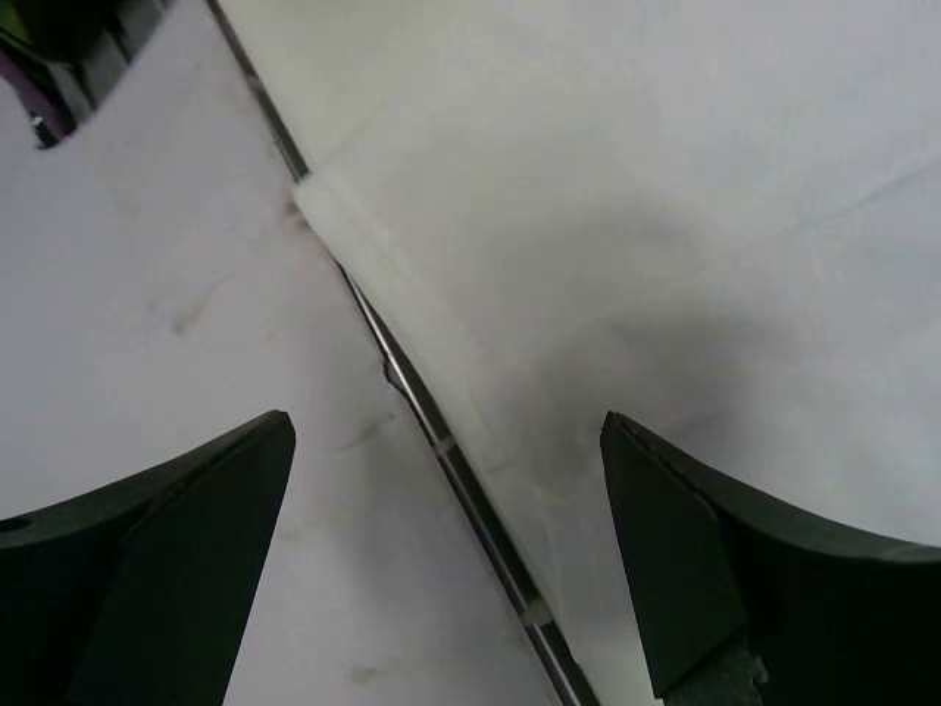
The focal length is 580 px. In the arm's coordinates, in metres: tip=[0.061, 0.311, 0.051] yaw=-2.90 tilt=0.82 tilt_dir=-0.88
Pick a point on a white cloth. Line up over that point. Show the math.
White cloth: at (655, 212)
Going straight down, the gripper lands at: (502, 396)
Gap right in the picture: about 0.045 m
Gap up in the picture: about 0.056 m
Picture right, in the arm's axes = (cos(yaw), sin(yaw)) = (cos(-2.90), sin(-2.90)) = (-0.971, -0.239)
Picture up, in the arm's axes = (-sin(yaw), cos(yaw)) = (0.239, -0.971)
Move = gap right * picture right + gap up * picture up = 0.045 * (-0.971, -0.239) + 0.056 * (0.239, -0.971) = (-0.030, -0.065) m
New position = tip + move = (0.061, 0.311) + (-0.030, -0.065) = (0.031, 0.246) m
Length of the move = sqrt((-0.030)^2 + (-0.065)^2) = 0.072 m
Lined up already (within 0.02 m)? 0.072 >= 0.02, so no
